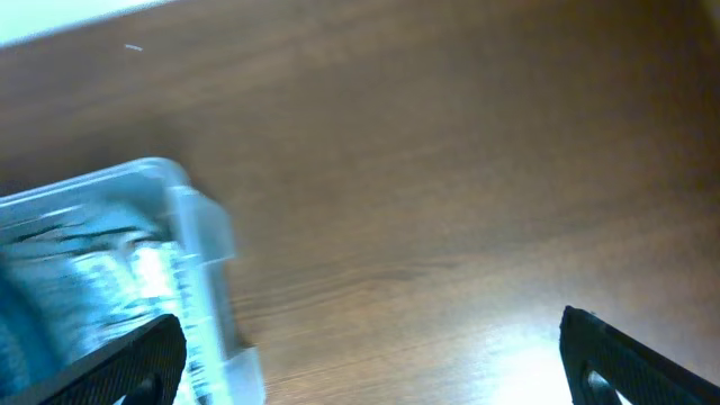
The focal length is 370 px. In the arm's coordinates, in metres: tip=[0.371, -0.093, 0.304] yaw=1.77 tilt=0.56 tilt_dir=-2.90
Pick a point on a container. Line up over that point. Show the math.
Container: pixel (146, 183)
Spot straight below the gripper: (365, 270)
Gap right in the picture: about -0.188 m
Gap up in the picture: about 0.077 m
Picture right, in the arm's axes = (cos(yaw), sin(yaw)) = (cos(1.77), sin(1.77)) = (-0.198, 0.980)
Picture up, in the arm's axes = (-sin(yaw), cos(yaw)) = (-0.980, -0.198)
Move = gap right * picture right + gap up * picture up = -0.188 * (-0.198, 0.980) + 0.077 * (-0.980, -0.198) = (-0.038, -0.199) m
Target = tip + move = (0.371, -0.093) + (-0.038, -0.199) = (0.333, -0.292) m
Distance to move = sqrt((-0.038)^2 + (-0.199)^2) = 0.203 m
Lined up before moving (within 0.02 m)? 0.203 >= 0.02, so no
